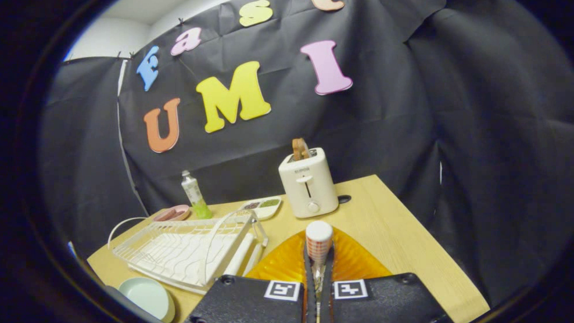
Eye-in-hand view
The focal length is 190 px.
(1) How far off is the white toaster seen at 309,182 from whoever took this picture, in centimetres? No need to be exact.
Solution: Around 43 cm.
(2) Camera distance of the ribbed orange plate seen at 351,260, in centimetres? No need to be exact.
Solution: 9 cm.
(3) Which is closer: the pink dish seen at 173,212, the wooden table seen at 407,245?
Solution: The closer one is the wooden table.
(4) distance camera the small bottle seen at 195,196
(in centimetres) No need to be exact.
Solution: Its depth is about 61 cm.
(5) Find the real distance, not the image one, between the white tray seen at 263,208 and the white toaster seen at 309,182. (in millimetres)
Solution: Around 234 mm, point to point.
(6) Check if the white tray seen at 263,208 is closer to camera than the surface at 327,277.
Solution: no
